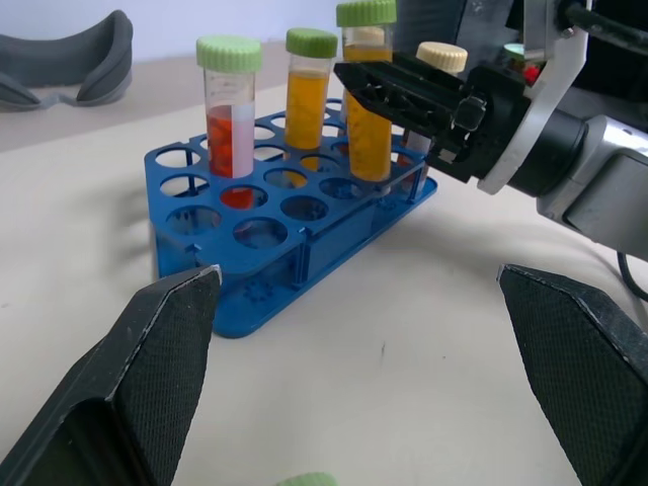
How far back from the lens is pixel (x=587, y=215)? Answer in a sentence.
From the lens, pixel (x=587, y=215) is about 0.219 metres away.

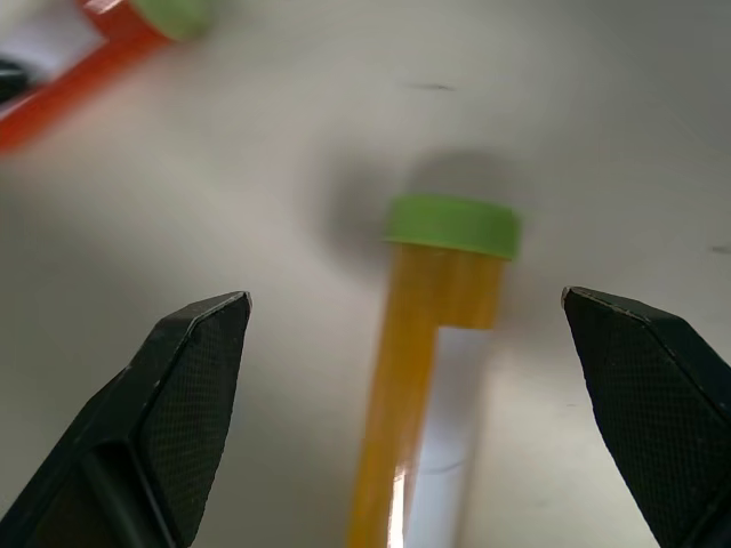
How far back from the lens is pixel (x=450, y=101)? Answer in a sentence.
From the lens, pixel (x=450, y=101) is about 0.132 metres away.

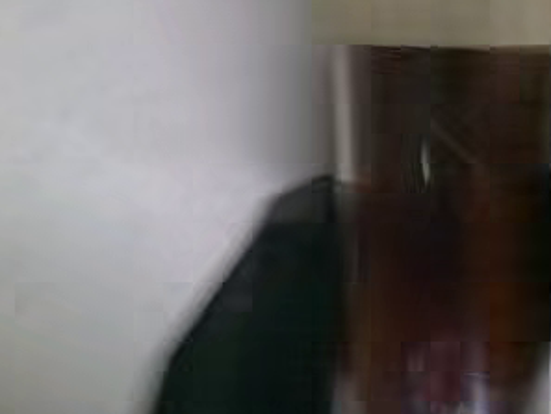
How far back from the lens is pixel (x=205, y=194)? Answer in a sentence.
From the lens, pixel (x=205, y=194) is about 0.112 metres away.

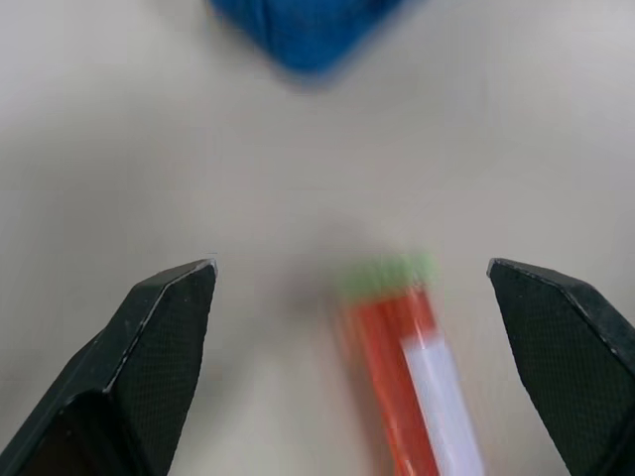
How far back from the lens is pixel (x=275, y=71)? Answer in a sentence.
From the lens, pixel (x=275, y=71) is about 0.182 metres away.

